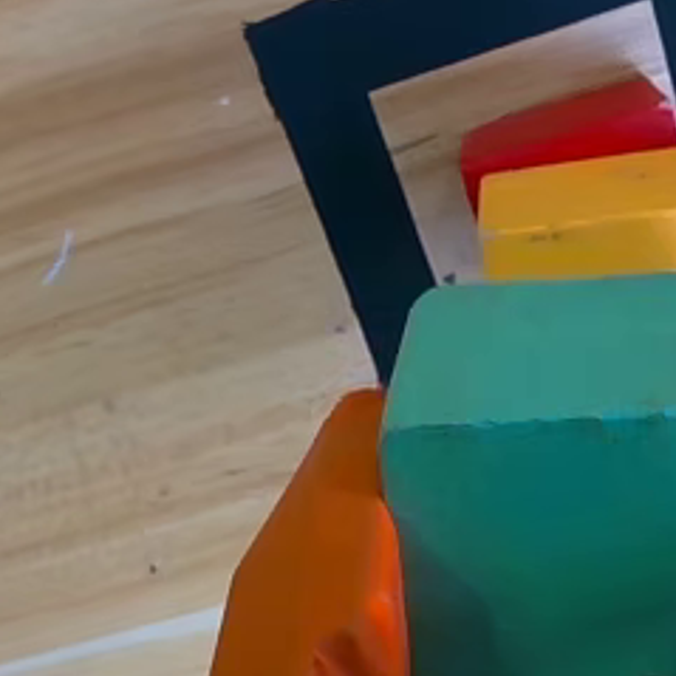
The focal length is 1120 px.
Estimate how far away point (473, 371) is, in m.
0.115
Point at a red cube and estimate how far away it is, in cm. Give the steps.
Position in the image: (615, 120)
Edge pixels: (462, 175), (666, 105)
Apparent span = √((666 - 462)² + (175 - 105)²) = 216 px
Real span ≈ 4.0 cm
Distance from the camera = focal length · real span / apparent span = 1120 · 4.0 / 216 = 20.7 cm
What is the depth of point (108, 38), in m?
0.232
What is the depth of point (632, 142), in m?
0.200
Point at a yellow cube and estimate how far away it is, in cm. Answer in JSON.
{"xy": [646, 210], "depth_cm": 16.5}
